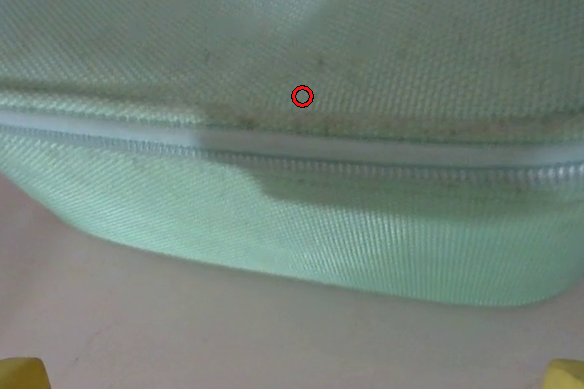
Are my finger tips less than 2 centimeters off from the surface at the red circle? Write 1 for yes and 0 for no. 0
